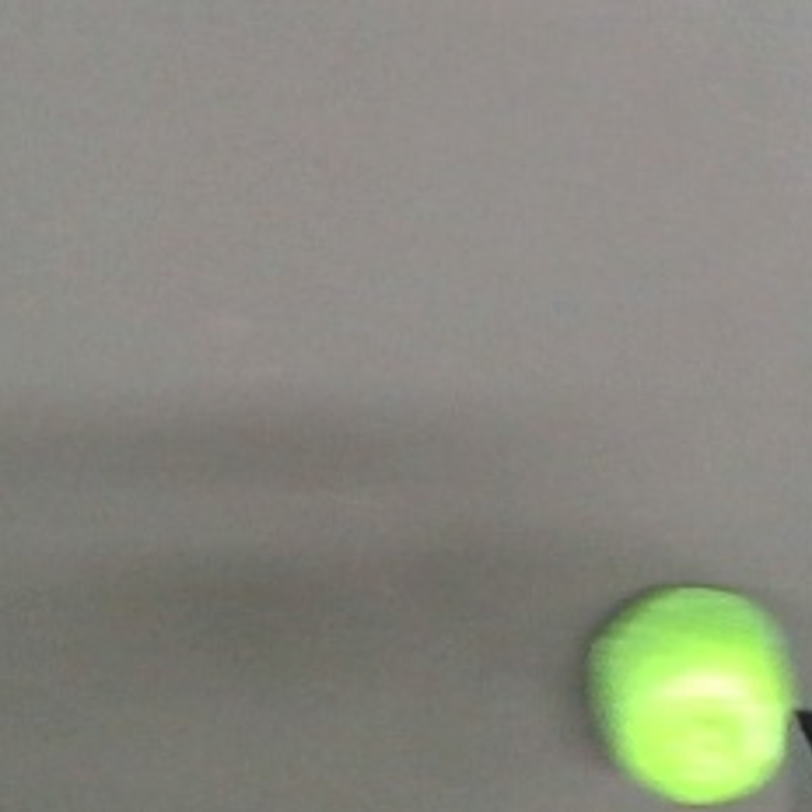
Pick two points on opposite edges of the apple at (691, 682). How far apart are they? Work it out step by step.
Real size ≈ 8.2 cm
Endpoints: (691, 586), (691, 806)
Size in pixels = 806 - 586 = 220 px
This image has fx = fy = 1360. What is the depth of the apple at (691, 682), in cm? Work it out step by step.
Depth = focal length * real size / size in pixels = 1360 * 8.2 / 220 = 50.7 cm
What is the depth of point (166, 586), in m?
0.557
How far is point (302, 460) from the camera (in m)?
0.546
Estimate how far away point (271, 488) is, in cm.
54.8
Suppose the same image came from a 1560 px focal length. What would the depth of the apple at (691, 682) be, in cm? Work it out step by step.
Depth = focal length * real size / size in pixels = 1560 * 8.2 / 220 = 58.1 cm
